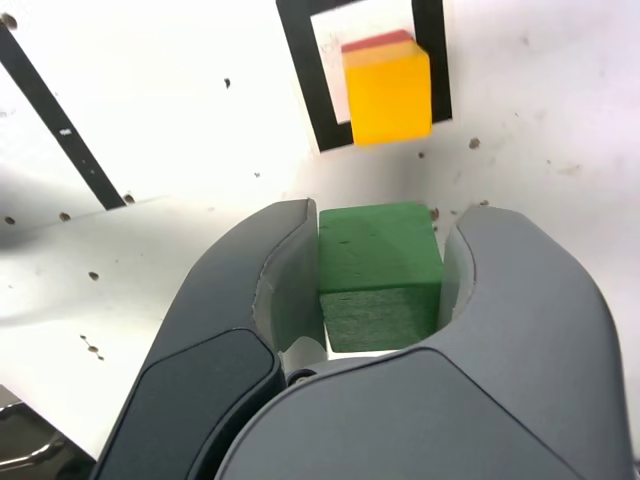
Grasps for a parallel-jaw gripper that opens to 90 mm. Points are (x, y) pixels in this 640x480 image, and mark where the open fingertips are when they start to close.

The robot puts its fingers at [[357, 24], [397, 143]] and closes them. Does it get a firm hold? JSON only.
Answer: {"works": true}

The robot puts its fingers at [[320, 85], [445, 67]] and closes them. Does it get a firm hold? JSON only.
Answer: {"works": true}

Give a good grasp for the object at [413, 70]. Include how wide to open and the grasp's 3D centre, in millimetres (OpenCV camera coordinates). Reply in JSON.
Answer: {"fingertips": [[326, 97], [441, 78]], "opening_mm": 62, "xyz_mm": [36, -82, 211]}

